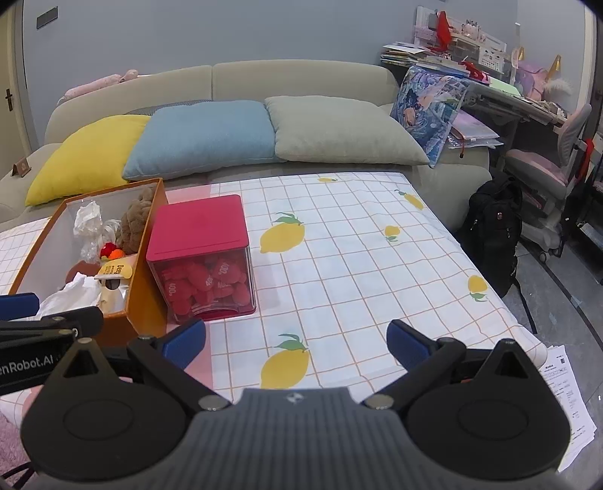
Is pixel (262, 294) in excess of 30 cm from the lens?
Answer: yes
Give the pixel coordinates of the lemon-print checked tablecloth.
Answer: (358, 264)
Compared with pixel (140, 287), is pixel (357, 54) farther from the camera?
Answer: yes
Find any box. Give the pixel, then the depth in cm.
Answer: (145, 298), 28.0 cm
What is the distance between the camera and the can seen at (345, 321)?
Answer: I don't see any can in this image.
